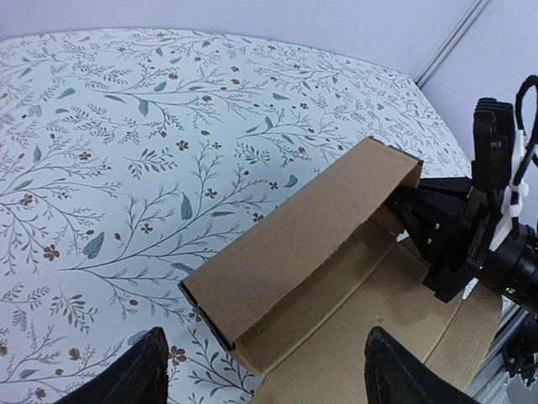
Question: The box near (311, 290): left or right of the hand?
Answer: Right

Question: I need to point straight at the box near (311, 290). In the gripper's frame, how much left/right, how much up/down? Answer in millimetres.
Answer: Right 37 millimetres, down 79 millimetres

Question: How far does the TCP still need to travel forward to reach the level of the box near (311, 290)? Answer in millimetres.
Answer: Approx. 113 millimetres

